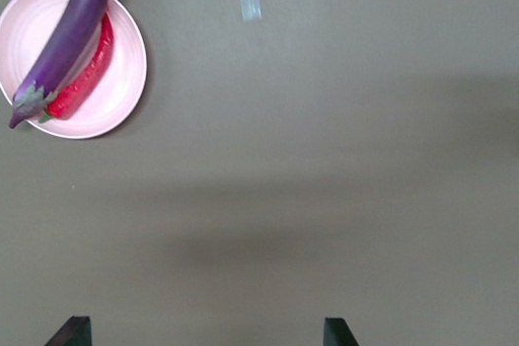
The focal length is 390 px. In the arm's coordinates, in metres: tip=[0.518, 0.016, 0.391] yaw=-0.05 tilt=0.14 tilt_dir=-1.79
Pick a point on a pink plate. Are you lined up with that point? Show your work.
Pink plate: pixel (125, 30)
Spot straight below the gripper: (233, 157)
Error right in the image ≈ -0.138 m
Error up in the image ≈ 0.171 m
Image right, in the arm's axes = (cos(yaw), sin(yaw)) = (cos(-0.05), sin(-0.05)) = (0.999, -0.050)
Image up, in the arm's axes = (-sin(yaw), cos(yaw)) = (0.050, 0.999)
Move = error right · image right + error up · image up = -0.138 · (0.999, -0.050) + 0.171 · (0.050, 0.999) = (-0.129, 0.178) m
Goal = tip + move = (0.518, 0.016) + (-0.129, 0.178) = (0.389, 0.194) m
Length of the move = √((-0.129)² + 0.178²) = 0.220 m
Lined up (within 0.02 m)? 0.220 ≥ 0.02, so no
